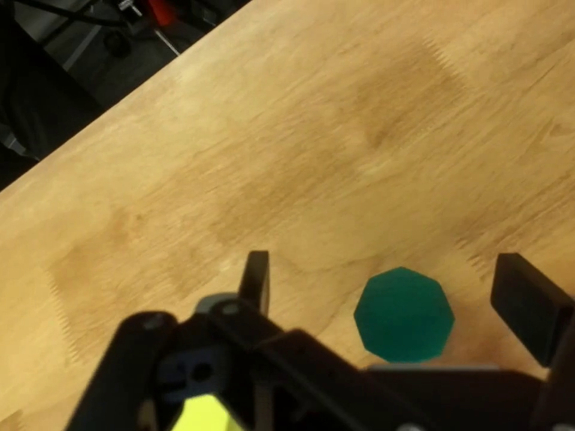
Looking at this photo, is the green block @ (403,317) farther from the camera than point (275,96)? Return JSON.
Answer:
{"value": false}
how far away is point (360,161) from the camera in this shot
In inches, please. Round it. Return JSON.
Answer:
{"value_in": 9}
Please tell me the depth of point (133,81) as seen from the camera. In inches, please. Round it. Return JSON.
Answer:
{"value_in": 50}
